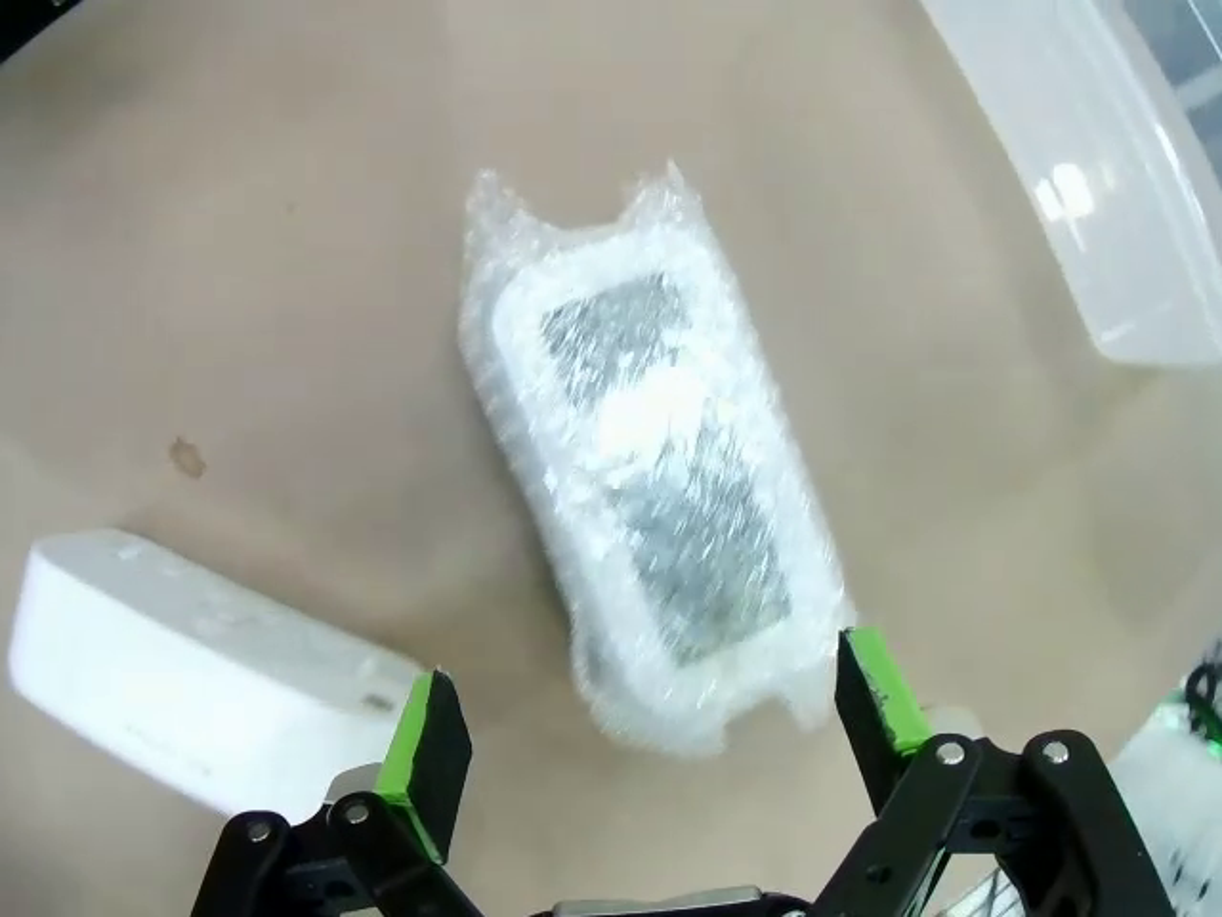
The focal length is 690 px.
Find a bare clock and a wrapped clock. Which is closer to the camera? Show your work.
Bare clock: pixel (191, 671), depth ≈ 15.4 cm
Wrapped clock: pixel (648, 507), depth ≈ 19.1 cm
Comparison: 15.4 < 19.1
Answer: bare clock
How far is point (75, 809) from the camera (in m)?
0.208
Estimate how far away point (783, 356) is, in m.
0.252
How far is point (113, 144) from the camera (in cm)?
21.0
